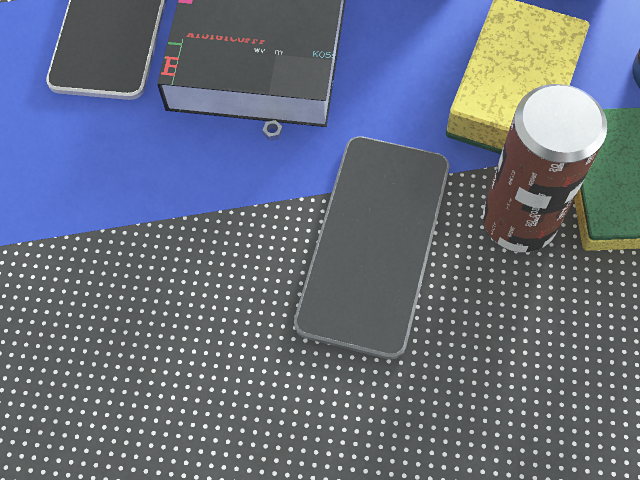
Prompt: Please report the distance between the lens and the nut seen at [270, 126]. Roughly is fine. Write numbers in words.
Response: sixty-seven centimetres

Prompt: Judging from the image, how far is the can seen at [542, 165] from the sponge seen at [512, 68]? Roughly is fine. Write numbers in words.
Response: sixteen centimetres

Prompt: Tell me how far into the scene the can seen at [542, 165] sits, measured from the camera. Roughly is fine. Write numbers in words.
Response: fifty-one centimetres

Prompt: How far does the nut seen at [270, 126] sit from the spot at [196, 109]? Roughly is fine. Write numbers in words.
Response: six centimetres

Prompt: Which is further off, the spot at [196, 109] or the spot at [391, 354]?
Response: the spot at [196, 109]

